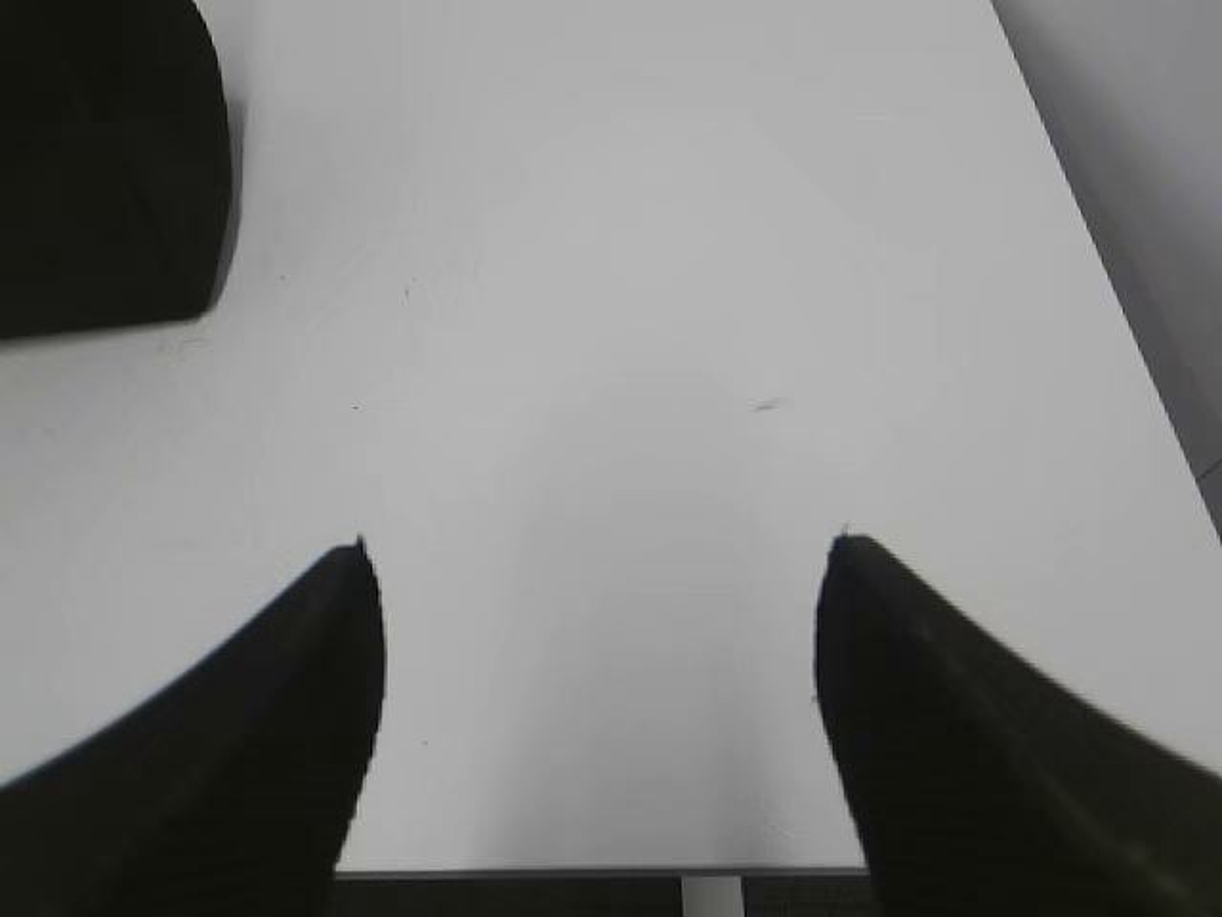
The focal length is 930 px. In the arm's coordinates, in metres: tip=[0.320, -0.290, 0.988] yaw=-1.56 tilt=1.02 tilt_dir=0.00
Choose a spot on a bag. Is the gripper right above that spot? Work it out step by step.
Bag: at (105, 172)
Spot straight below the gripper: (575, 880)
Offset right in the picture ≈ -0.176 m
Offset up in the picture ≈ 0.225 m
Picture right, in the arm's axes = (cos(yaw), sin(yaw)) = (cos(-1.56), sin(-1.56)) = (0.011, -1.000)
Picture up, in the arm's axes = (-sin(yaw), cos(yaw)) = (1.000, 0.011)
Move = offset right × picture right + offset up × picture up = -0.176 × (0.011, -1.000) + 0.225 × (1.000, 0.011) = (0.223, 0.178) m
New position = tip + move = (0.320, -0.290) + (0.223, 0.178) = (0.543, -0.112) m
Distance to move = √(0.223² + 0.178²) = 0.285 m
Lined up (within 0.02 m)? 0.285 ≥ 0.02, so no
